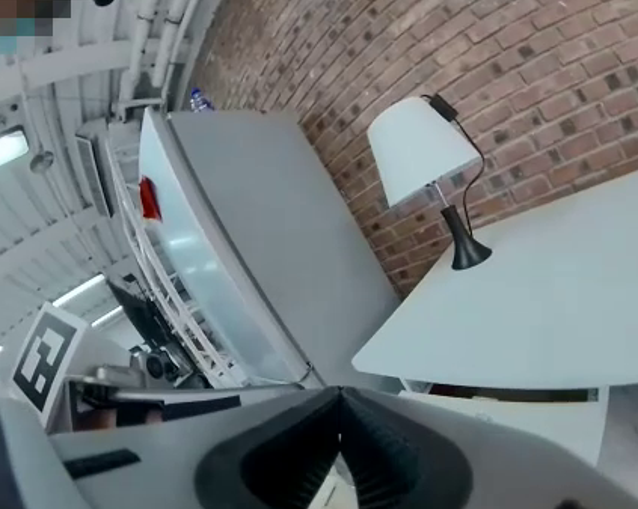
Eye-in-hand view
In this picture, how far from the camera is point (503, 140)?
About 0.514 meters
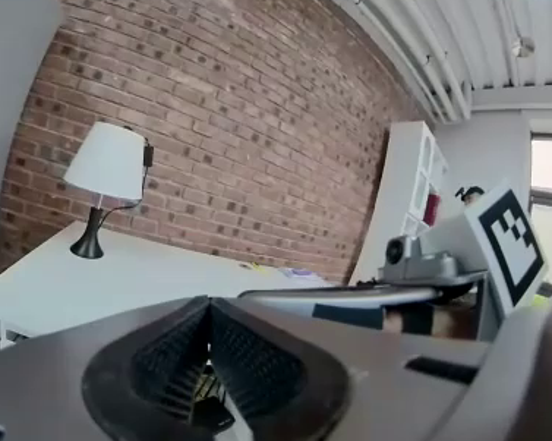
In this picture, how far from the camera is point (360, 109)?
About 1.519 meters
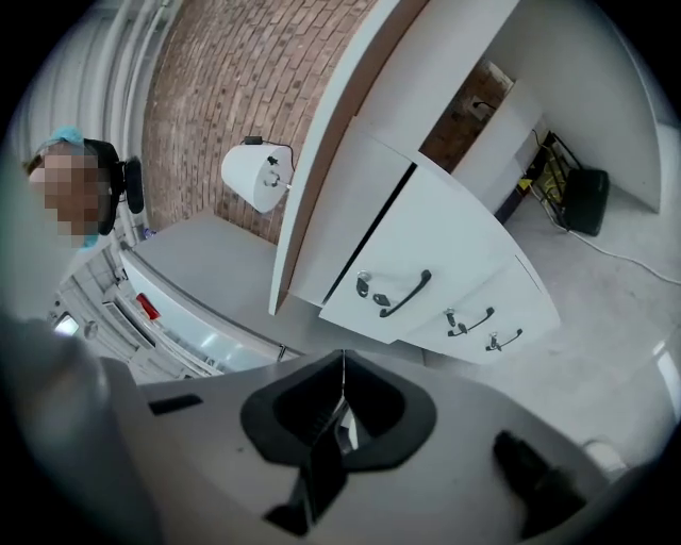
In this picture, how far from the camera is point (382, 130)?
About 0.132 meters
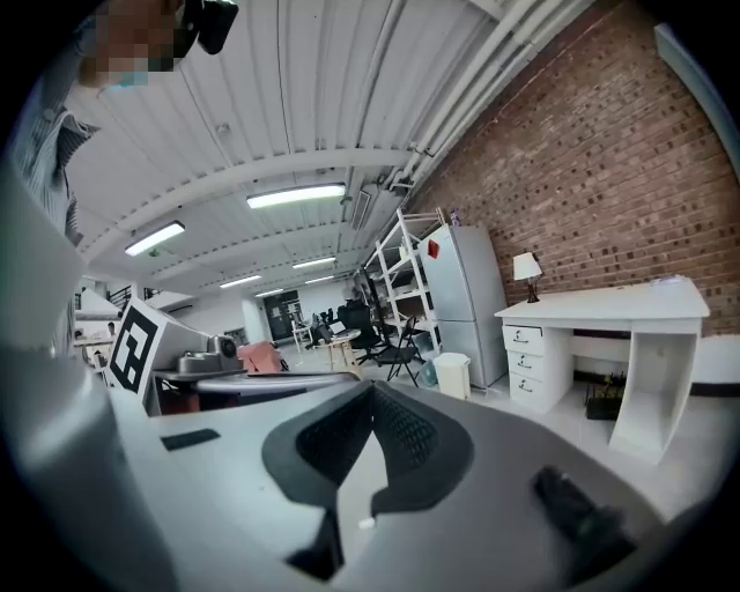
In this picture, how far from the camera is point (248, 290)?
About 4.941 meters
